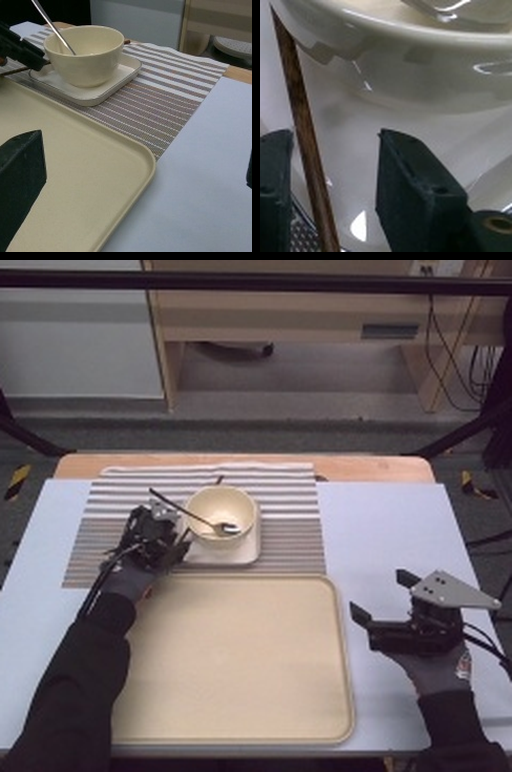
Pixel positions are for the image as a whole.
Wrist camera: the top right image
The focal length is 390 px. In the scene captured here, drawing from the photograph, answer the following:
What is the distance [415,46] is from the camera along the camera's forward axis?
8.4 centimetres

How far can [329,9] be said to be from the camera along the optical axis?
83mm

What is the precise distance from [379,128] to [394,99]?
25mm

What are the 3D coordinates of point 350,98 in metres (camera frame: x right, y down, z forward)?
(-0.014, -0.010, 0.148)

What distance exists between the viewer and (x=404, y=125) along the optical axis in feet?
0.479

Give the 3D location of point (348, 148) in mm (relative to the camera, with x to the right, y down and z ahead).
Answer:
(-13, 8, 138)

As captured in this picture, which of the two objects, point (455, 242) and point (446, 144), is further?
point (446, 144)

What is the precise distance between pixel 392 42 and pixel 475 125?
72 millimetres

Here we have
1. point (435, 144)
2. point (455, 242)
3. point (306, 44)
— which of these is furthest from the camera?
point (435, 144)

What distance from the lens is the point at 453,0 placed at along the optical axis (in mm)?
167

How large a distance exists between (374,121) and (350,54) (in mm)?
50

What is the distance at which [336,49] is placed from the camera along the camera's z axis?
99 millimetres

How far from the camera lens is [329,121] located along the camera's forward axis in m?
0.143

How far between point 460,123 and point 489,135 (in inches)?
0.41

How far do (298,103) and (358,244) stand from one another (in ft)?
0.153

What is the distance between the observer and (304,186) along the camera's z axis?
0.127 metres

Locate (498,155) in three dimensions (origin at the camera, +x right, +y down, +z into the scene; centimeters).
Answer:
(3.7, 1.0, 14.4)

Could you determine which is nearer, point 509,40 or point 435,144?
point 509,40

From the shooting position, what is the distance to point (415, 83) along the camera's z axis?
10.3 cm

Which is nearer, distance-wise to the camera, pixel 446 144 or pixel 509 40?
pixel 509 40

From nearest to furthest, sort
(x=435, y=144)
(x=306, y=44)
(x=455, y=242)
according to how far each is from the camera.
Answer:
(x=455, y=242), (x=306, y=44), (x=435, y=144)

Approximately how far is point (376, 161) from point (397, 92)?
0.112ft

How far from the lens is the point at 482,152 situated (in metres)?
0.143
